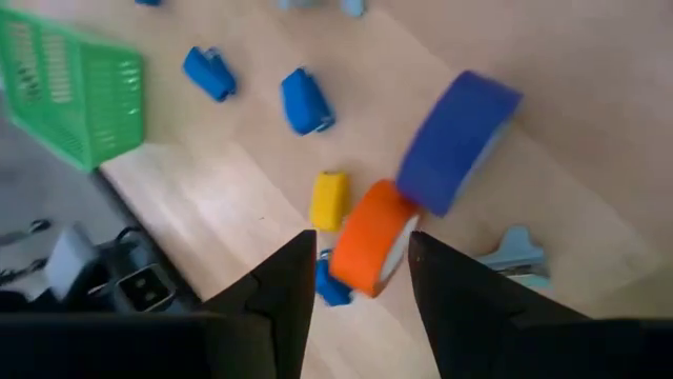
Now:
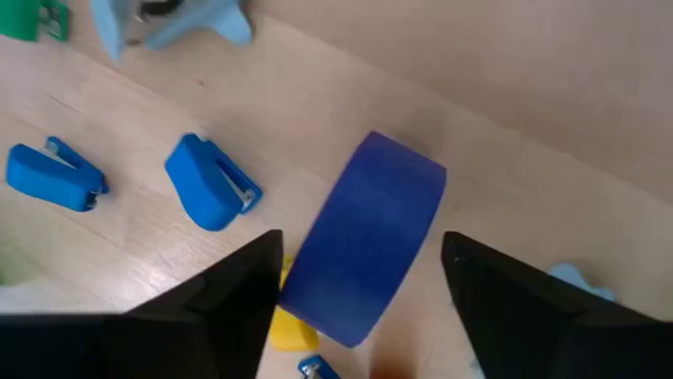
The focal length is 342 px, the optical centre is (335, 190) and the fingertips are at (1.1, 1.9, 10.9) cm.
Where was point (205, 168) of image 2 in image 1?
[306, 94]
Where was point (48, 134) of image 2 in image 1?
[211, 45]
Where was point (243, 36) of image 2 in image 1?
[356, 11]
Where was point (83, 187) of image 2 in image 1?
[224, 86]
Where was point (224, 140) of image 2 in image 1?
[324, 78]
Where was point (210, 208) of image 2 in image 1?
[301, 121]
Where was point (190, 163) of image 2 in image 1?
[298, 88]
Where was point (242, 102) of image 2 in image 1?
[342, 55]
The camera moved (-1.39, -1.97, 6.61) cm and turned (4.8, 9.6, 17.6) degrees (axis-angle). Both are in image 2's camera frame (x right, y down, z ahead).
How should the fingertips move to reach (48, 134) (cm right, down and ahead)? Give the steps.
Match in image 1: (211, 45)
Lens distortion: small
With the camera's turn undone = (211, 45) rotated by (-4.8, -9.6, -17.6) degrees = (109, 121)
Disparity in x = 109 - 48 = 61 px
Pixels from centre = 109 - 335 = -226 px
Depth = (focal length * move right - pixels from centre * move ahead) / disparity = (342 * (-1.39) - (-226) * 6.61) / 61 = (-475.38 - (-1493.86)) / 61 = 1018.48 / 61 = 16.7 cm
Right of the camera: about -14.2 cm
Down from the camera: about -2.8 cm
From the fingertips = (right, down, depth) - fingertips = (-14.2, -2.8, 16.7) - (1.1, 1.9, 10.9) = (-15.3, -4.7, 5.8) cm
Would the fingertips close on that exact spot? no
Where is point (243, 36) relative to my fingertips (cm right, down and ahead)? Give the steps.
Match in image 1: (356, 11)
Lens distortion: small
With the camera's turn undone = (356, 11) rotated by (-4.8, -9.6, -17.6) degrees = (250, 54)
Disparity in y = 54 - 36 = 18 px
Pixels from centre = 54 - 190 = -136 px
Depth = (focal length * move down - pixels from centre * move ahead) / disparity = (342 * (-1.97) - (-136) * 6.61) / 18 = (-673.74 - (-898.96)) / 18 = 225.22 / 18 = 12.5 cm
Right of the camera = (x - centre x) * depth / focal length = (243 - 335) * 12.5 / 342 = -3.4 cm
Down from the camera = (y - centre y) * depth / focal length = (36 - 190) * 12.5 / 342 = -5.6 cm
From the fingertips = (right, down, depth) - fingertips = (-3.4, -5.6, 12.5) - (1.1, 1.9, 10.9) = (-4.5, -7.5, 1.6) cm
Would the fingertips close on that exact spot? no
